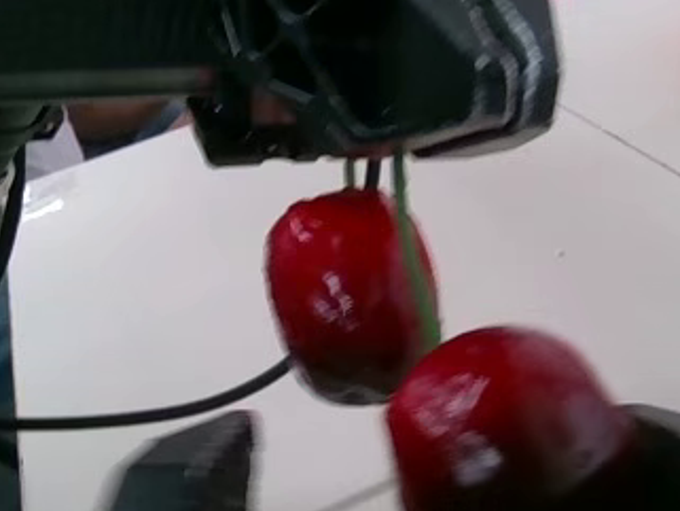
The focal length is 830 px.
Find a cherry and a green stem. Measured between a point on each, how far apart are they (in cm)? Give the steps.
Cherry: pixel (517, 456), depth: about 8.5 cm
Green stem: pixel (422, 293), depth: about 10.1 cm
Offset in the image plane: about 2.0 cm
Depth offset = 10.1 - 8.5 = 1.6 cm
Straight-line distance = sqrt(offset in the image plane^2 + depth offset^2) = sqrt(2.0^2 + 1.6^2) = 2.6 cm
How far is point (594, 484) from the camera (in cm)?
8.7
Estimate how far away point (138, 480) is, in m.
0.093
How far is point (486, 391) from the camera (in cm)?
8.9
